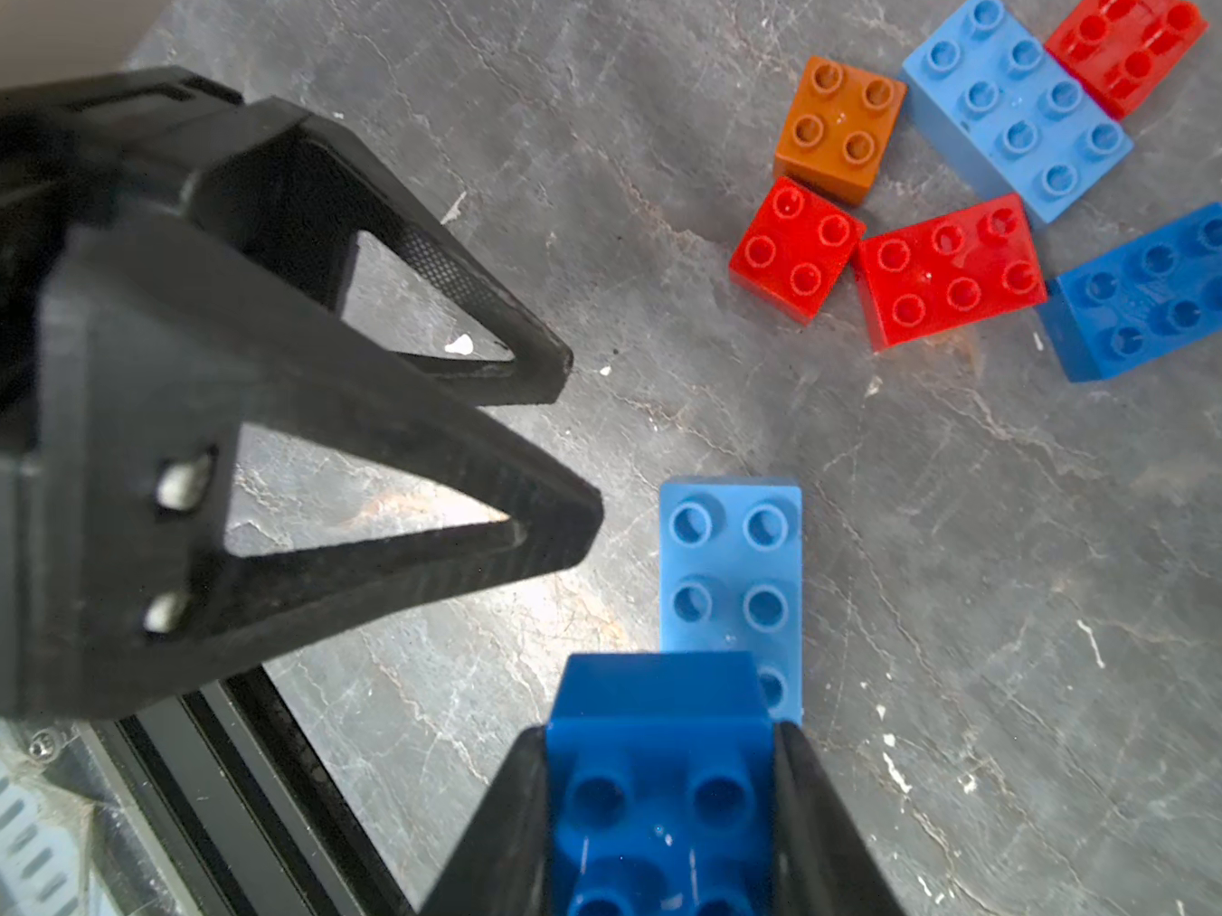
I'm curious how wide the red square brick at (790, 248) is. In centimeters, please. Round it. 3 centimeters
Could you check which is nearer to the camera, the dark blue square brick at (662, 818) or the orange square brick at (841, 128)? The dark blue square brick
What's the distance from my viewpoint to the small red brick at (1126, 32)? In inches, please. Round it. 7 inches
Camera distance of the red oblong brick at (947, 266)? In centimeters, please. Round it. 19 centimeters
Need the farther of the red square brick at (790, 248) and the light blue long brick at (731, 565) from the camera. The red square brick
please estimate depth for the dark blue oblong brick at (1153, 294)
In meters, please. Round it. 0.18 meters
